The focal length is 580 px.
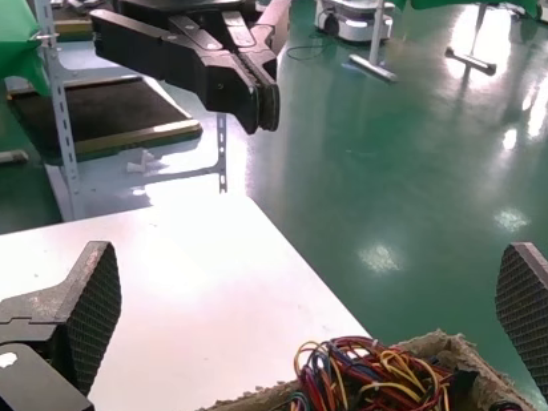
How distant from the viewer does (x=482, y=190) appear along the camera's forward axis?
2516mm

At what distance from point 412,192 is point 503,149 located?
2.179 ft

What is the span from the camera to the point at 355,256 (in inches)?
83.58

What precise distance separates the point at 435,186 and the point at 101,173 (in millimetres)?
1416

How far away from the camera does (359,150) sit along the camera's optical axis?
283.7 centimetres

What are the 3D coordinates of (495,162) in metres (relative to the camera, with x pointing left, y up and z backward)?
(-1.037, 0.198, -2.732)

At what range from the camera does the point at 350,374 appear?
0.412m

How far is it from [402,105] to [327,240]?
139.2 cm

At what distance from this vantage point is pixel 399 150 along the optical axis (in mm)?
2834

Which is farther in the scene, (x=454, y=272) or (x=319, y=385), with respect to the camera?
(x=454, y=272)

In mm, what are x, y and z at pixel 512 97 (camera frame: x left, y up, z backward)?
(-1388, 625, -3399)

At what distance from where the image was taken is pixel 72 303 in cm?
11.6

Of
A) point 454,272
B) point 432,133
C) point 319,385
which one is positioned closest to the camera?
point 319,385

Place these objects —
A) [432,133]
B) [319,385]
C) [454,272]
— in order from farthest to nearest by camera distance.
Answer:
[432,133], [454,272], [319,385]

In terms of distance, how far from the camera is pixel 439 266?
6.794ft

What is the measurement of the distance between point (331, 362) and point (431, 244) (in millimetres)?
1859

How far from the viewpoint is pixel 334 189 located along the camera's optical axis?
2.529 m

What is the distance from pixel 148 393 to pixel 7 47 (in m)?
1.113

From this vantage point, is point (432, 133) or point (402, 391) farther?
point (432, 133)

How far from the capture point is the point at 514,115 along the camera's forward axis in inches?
126.15

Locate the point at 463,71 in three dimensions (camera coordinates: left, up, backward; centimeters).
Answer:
(-122.1, 86.5, -377.5)

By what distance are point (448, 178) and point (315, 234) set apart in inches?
29.58

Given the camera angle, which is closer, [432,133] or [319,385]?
[319,385]
